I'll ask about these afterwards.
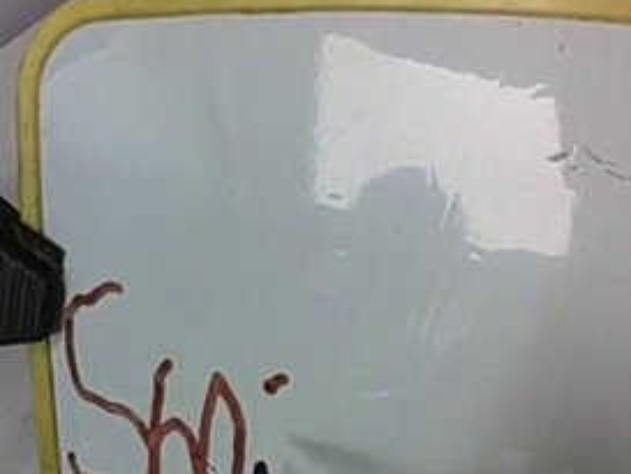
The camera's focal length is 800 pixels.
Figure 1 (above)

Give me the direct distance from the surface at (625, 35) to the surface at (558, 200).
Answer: 2.9cm
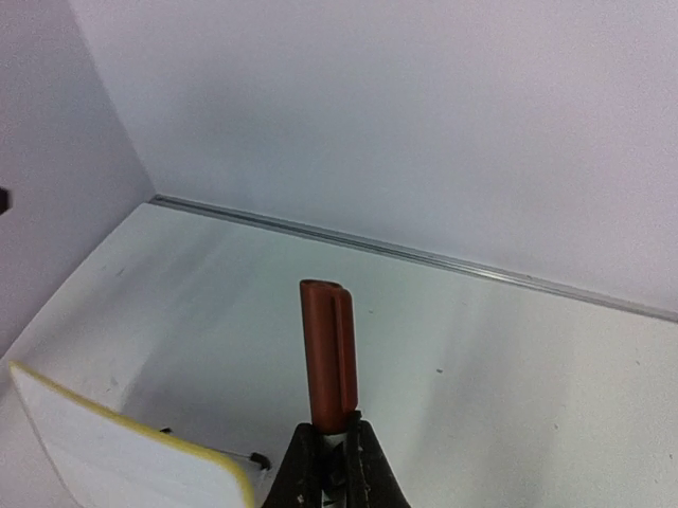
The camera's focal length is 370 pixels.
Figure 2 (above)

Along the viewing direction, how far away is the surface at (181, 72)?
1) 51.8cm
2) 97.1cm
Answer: 1) 51.8cm
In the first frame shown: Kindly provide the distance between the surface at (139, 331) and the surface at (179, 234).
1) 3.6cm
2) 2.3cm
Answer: 2) 2.3cm
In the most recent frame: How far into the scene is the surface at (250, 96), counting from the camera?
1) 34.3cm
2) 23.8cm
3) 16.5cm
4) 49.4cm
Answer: 4) 49.4cm
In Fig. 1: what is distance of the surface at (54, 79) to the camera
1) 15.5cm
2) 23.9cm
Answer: 1) 15.5cm
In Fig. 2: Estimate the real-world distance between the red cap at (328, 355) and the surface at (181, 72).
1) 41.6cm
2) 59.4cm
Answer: 2) 59.4cm
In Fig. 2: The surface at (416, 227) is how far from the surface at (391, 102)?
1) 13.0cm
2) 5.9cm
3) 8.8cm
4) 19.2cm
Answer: 4) 19.2cm
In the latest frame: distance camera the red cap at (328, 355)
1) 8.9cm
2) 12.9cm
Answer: 1) 8.9cm
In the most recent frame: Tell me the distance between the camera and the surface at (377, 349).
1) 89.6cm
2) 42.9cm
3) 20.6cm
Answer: 2) 42.9cm
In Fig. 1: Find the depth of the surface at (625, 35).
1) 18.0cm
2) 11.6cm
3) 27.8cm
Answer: 2) 11.6cm
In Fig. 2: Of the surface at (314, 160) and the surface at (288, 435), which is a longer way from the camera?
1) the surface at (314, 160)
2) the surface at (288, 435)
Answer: 1) the surface at (314, 160)
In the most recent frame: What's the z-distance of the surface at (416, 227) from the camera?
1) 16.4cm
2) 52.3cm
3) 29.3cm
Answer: 2) 52.3cm
